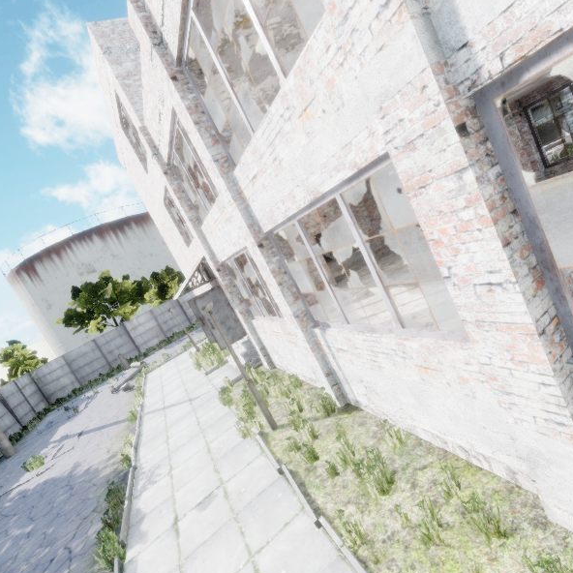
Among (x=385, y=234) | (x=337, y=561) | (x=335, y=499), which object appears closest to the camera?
(x=337, y=561)

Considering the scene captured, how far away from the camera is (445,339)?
11.9 ft

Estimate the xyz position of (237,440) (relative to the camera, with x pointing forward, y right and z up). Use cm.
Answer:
(760, -119, -377)

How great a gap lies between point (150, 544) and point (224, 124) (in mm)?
8055

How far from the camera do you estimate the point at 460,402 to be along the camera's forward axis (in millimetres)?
3778

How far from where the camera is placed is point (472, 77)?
2.07m

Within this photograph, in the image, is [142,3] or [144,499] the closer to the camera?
[142,3]

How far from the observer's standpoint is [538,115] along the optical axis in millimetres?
24034

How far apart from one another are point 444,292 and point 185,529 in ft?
22.6

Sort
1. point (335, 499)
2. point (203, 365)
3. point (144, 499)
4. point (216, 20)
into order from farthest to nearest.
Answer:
1. point (203, 365)
2. point (144, 499)
3. point (216, 20)
4. point (335, 499)

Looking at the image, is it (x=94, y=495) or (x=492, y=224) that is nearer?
(x=492, y=224)

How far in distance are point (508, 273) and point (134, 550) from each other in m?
7.56

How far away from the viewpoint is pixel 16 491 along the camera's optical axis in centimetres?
1191

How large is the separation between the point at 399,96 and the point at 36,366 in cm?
3909

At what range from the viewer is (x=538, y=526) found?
3.20 meters

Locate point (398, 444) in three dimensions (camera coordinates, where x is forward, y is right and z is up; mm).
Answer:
(5023, 1815, -2566)

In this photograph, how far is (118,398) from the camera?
18.5 m

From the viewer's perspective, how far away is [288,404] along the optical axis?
25.0ft

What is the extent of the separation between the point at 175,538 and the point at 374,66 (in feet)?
24.4

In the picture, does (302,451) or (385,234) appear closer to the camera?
(302,451)

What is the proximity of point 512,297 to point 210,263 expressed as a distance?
9.36m

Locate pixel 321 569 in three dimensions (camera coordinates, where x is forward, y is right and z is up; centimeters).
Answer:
(385, 44, -350)

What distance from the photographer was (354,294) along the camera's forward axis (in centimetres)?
1006
